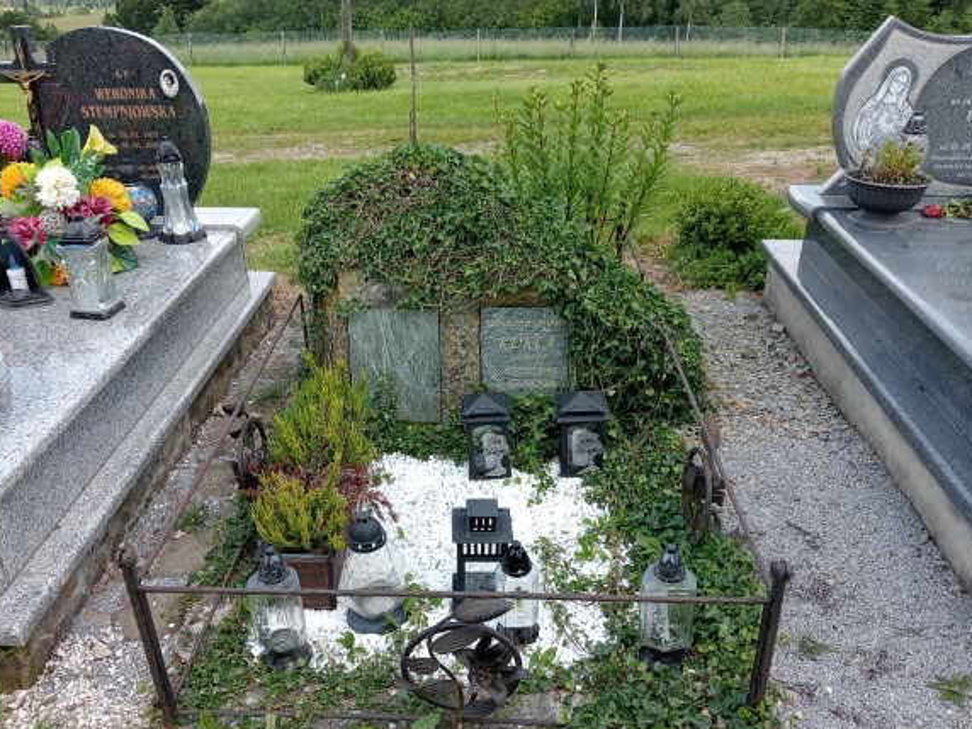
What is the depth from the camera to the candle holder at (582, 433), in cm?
253.5
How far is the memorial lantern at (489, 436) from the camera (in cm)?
254.8
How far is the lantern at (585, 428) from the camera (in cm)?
253.5
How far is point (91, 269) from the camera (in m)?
2.58
